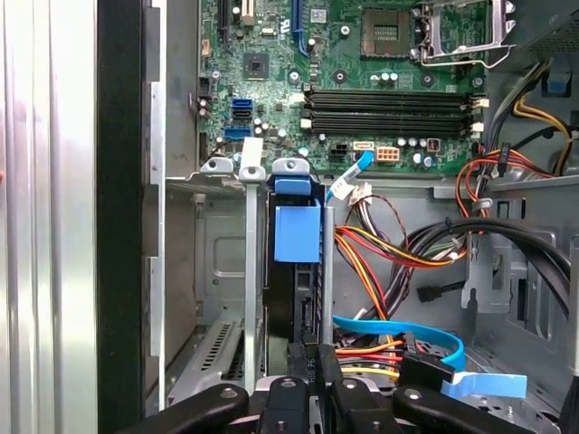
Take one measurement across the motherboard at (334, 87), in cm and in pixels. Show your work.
Actual size ≈ 24.4 cm
Edges: (197, 87), (484, 87)
Apparent size = 484 - 197 = 287 px
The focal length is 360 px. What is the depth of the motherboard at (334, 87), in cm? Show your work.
Distance from the camera = focal length * actual size / apparent size = 360 * 24.4 / 287 = 30.6 cm
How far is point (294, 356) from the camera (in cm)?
14.2
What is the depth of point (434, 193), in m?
0.31
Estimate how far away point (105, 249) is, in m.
0.15
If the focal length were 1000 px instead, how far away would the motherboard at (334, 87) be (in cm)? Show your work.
Distance from the camera = focal length * actual size / apparent size = 1000 * 24.4 / 287 = 85.0 cm
